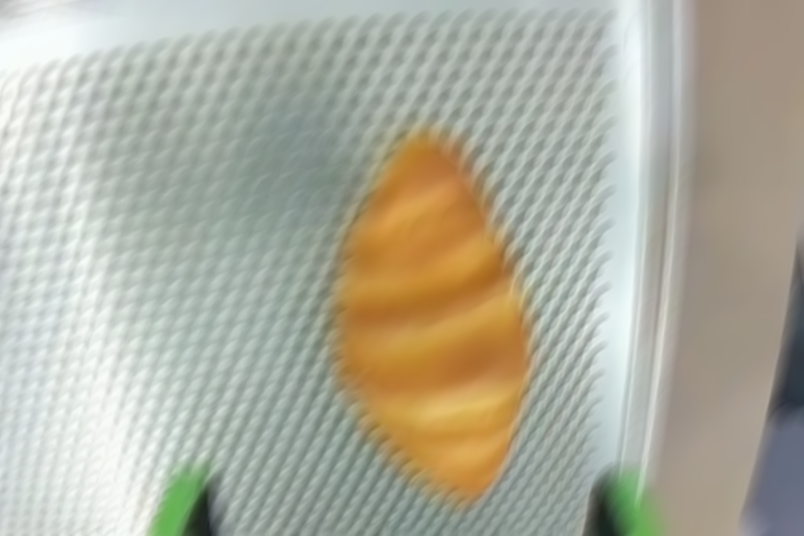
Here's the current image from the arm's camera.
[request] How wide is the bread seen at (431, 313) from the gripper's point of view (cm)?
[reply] around 6.7 cm
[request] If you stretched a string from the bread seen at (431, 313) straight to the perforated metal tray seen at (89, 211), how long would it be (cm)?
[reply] around 12.9 cm
